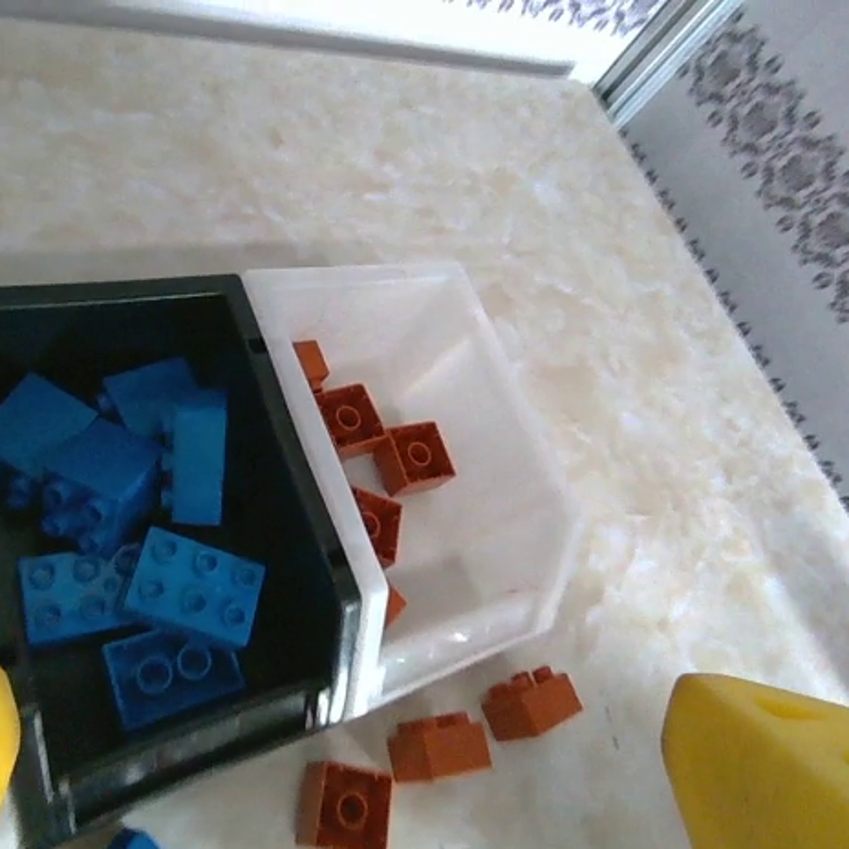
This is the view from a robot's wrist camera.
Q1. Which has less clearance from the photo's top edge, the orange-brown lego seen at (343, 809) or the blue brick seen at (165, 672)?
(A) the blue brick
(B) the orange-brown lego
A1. (A) the blue brick

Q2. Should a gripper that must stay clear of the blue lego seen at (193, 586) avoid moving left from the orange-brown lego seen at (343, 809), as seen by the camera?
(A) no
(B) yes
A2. (B) yes

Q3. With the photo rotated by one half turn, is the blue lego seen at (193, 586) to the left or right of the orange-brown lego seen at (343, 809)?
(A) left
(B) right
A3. (B) right

